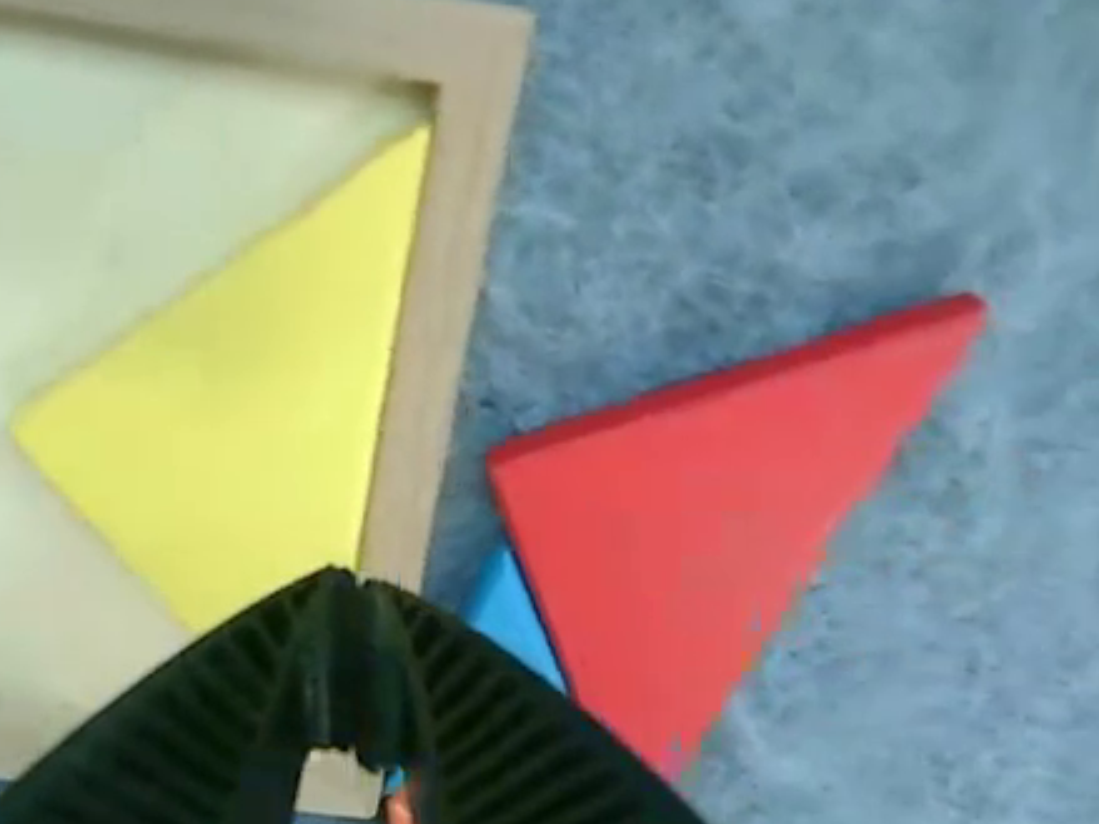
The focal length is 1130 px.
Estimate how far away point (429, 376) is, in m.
0.152
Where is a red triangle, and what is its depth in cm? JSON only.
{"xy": [714, 504], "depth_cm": 15.7}
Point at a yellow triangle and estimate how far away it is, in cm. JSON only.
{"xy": [239, 404], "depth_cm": 15.3}
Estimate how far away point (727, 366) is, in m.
0.159
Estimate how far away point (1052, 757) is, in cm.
18.2
